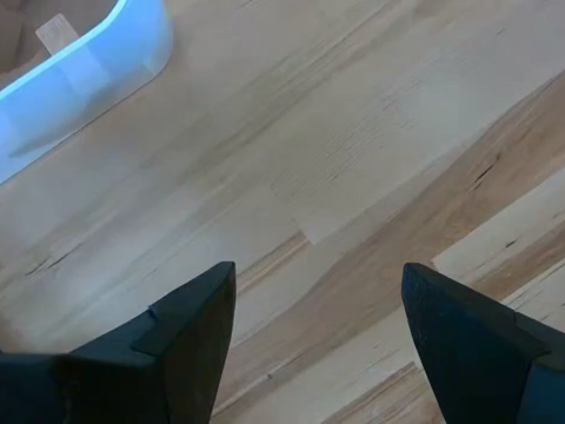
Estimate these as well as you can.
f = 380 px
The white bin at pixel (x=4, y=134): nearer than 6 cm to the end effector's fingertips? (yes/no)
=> no
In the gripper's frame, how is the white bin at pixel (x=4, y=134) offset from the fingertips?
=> left by 12.1 cm, up by 3.5 cm, forward by 5.0 cm
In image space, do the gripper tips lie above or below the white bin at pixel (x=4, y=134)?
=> below
